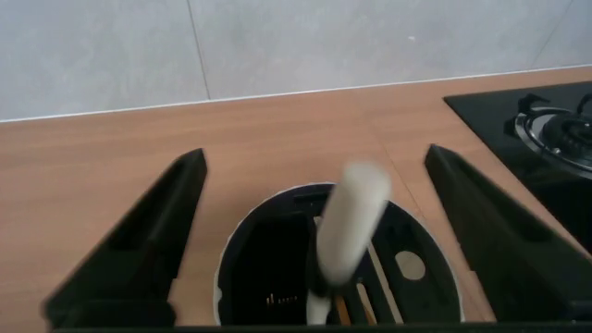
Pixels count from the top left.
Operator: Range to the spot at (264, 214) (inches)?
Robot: 8.3 inches
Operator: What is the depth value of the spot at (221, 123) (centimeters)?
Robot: 60.2 centimeters
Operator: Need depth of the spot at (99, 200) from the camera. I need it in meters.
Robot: 0.452 meters
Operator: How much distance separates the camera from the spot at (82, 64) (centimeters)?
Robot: 56.3 centimeters
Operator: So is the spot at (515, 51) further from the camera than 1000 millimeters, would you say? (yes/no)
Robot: No
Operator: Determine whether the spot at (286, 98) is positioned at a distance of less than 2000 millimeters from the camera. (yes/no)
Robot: Yes
